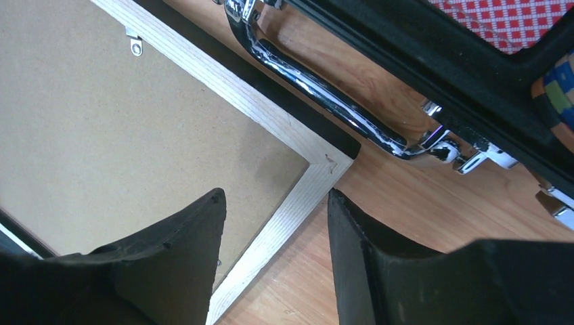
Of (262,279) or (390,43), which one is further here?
(262,279)

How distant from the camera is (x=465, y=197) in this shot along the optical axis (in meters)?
0.136

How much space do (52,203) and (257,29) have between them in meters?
0.279

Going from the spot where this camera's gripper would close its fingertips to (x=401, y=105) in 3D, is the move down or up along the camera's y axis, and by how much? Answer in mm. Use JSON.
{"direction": "up", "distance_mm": 42}

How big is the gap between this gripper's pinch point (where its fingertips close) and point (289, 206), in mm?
25

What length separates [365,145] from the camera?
0.472 feet

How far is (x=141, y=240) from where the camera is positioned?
0.082 meters

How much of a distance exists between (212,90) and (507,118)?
0.426ft

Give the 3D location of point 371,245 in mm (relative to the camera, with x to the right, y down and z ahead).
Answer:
(23, 22, 75)

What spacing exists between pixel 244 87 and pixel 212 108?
0.028 meters

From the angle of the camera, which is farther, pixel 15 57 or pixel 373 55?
pixel 15 57

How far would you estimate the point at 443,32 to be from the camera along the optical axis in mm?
89

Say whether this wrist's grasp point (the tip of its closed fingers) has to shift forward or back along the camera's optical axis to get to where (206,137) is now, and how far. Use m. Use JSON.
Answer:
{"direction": "forward", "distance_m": 0.024}

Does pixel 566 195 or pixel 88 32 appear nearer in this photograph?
pixel 566 195

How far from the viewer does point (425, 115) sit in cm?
12.7

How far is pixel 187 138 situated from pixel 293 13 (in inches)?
3.77

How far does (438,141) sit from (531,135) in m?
0.025

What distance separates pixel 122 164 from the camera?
21.2 centimetres

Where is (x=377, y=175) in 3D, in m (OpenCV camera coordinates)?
(0.048, 0.008, 0.149)

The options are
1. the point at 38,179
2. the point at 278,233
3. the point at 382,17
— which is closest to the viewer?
the point at 382,17

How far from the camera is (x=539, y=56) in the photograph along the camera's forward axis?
0.086m

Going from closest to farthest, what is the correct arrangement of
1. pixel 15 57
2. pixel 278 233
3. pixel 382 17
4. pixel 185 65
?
pixel 382 17 → pixel 185 65 → pixel 278 233 → pixel 15 57

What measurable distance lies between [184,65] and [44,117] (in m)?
0.153

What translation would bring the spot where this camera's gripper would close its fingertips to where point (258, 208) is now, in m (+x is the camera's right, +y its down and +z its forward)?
(-0.010, 0.012, 0.033)

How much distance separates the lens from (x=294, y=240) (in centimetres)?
19.0

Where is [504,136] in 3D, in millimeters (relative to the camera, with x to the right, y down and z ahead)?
(66, -7, 86)

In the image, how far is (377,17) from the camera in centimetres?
8.4
